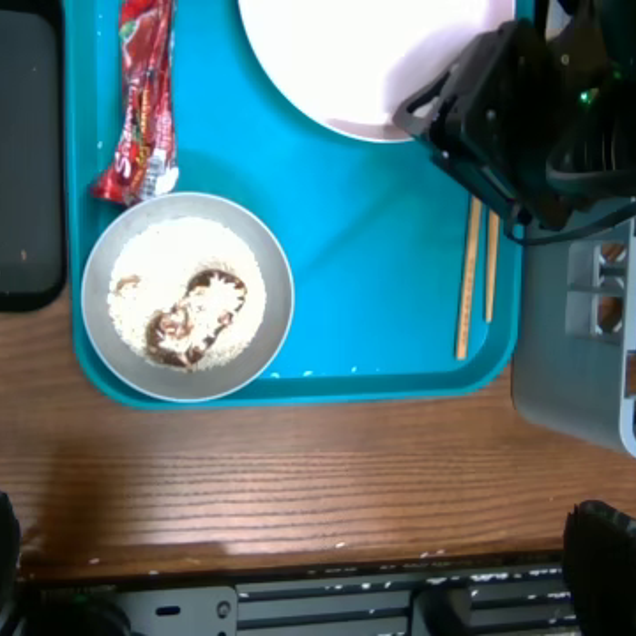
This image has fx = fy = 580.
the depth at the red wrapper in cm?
32 cm
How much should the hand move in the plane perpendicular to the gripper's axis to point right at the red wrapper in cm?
9 cm left, then 0 cm up
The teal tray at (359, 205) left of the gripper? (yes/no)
no
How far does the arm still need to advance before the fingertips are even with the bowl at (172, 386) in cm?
22 cm
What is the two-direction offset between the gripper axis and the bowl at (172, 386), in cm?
7 cm left, then 11 cm down
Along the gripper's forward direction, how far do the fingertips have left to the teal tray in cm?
31 cm
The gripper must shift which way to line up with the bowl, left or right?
left
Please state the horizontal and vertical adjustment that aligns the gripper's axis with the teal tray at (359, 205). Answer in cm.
5 cm right, then 3 cm down
